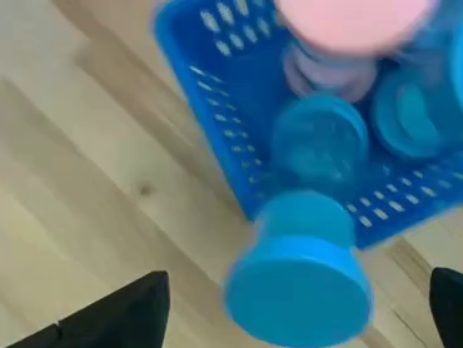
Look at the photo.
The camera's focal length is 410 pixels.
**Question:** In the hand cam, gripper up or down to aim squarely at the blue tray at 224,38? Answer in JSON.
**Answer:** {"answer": "up"}

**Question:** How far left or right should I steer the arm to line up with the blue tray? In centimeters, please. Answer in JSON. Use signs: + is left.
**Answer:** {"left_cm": 3.1}

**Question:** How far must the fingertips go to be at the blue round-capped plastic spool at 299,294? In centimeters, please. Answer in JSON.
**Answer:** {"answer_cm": 1.0}

